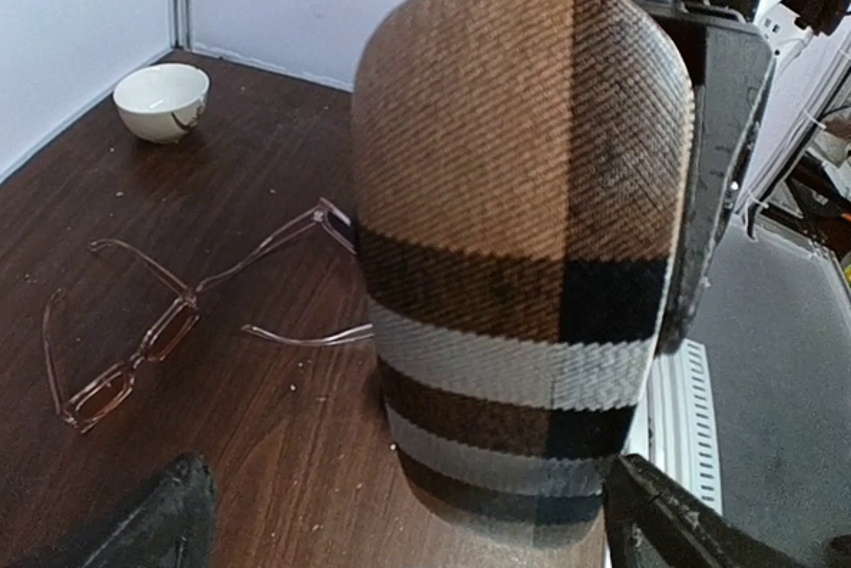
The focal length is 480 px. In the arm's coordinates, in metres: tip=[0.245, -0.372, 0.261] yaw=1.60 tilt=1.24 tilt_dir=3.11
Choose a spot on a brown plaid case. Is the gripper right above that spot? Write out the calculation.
Brown plaid case: pixel (522, 119)
Going straight down, the gripper lands: below the image
Error right in the image ~ 0.005 m
Error up in the image ~ 0.031 m
Image right, in the arm's axes = (cos(yaw), sin(yaw)) = (cos(1.60), sin(1.60)) = (-0.029, 1.000)
Image up, in the arm's axes = (-sin(yaw), cos(yaw)) = (-1.000, -0.029)
Move = error right * image right + error up * image up = 0.005 * (-0.029, 1.000) + 0.031 * (-1.000, -0.029) = (-0.031, 0.004) m
New position = tip + move = (0.245, -0.372) + (-0.031, 0.004) = (0.214, -0.368) m
Distance to move = sqrt((-0.031)**2 + 0.004**2) = 0.031 m
Lined up (within 0.02 m)? 0.031 >= 0.02, so no
